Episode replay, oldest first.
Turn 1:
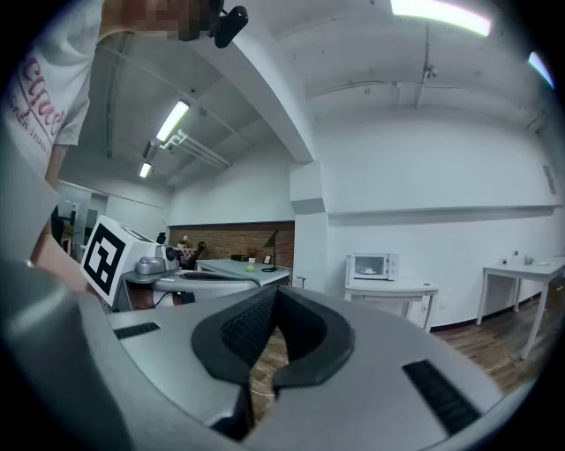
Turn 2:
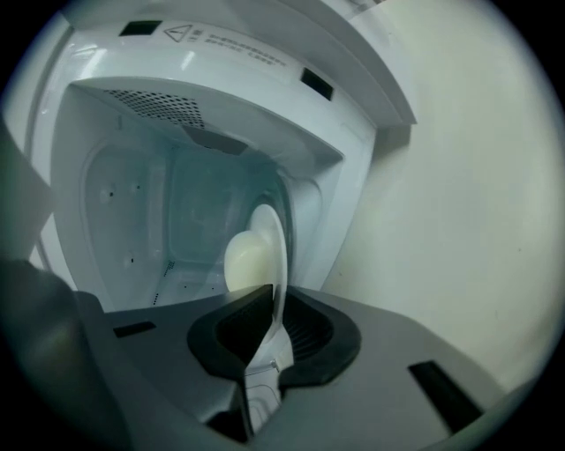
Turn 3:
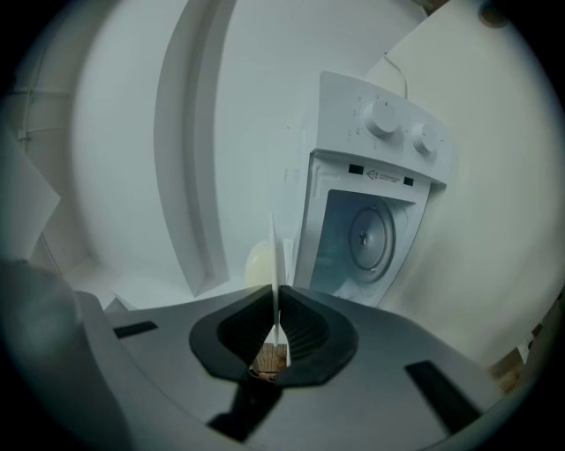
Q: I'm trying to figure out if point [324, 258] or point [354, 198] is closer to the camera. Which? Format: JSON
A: {"value": "point [354, 198]"}
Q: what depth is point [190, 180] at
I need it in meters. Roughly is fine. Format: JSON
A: {"value_m": 0.5}
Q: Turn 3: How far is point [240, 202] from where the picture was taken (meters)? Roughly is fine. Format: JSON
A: {"value_m": 0.5}
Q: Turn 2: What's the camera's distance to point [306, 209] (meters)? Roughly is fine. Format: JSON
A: {"value_m": 0.1}
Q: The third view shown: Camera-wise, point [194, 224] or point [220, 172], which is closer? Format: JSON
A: {"value": "point [220, 172]"}
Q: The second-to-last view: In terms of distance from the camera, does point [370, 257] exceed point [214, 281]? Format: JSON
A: {"value": false}
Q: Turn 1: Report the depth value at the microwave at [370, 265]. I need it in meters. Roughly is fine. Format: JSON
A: {"value_m": 1.1}
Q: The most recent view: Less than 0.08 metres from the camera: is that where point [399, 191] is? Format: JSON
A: {"value": false}
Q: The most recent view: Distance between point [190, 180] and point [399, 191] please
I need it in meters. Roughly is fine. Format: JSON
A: {"value_m": 0.7}
